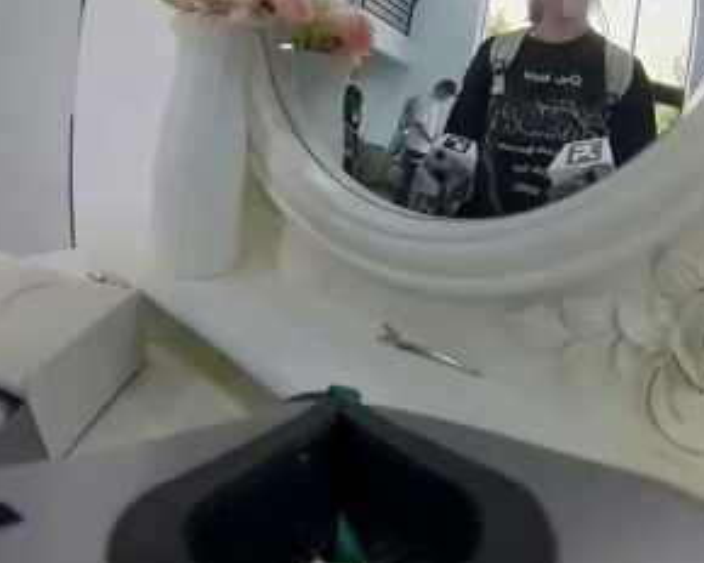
Which of the box at column 25, row 340 and pixel column 86, row 277 is at the front, depth-wise?
Answer: the box at column 25, row 340
Compute the norm of the vector from the box at column 25, row 340 to pixel column 86, row 277. No need to be exact. Don't use digits.
Answer: ten centimetres
Work out how far pixel column 569, row 258 is from the camera's viewpoint. No need to be exact. Don't use digits.
Answer: twenty centimetres
Of the two, pixel column 234, row 406 and pixel column 66, row 10, which is closest to the camera?
Answer: pixel column 234, row 406
What distance separates pixel column 66, row 10 from pixel column 302, row 100? No need to be exact. Don't use digits.
Answer: ninety-one centimetres
